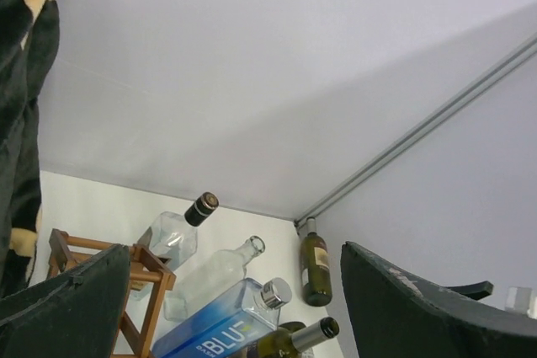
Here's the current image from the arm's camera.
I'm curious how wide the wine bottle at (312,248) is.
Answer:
2.9 in
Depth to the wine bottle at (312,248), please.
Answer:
39.8 in
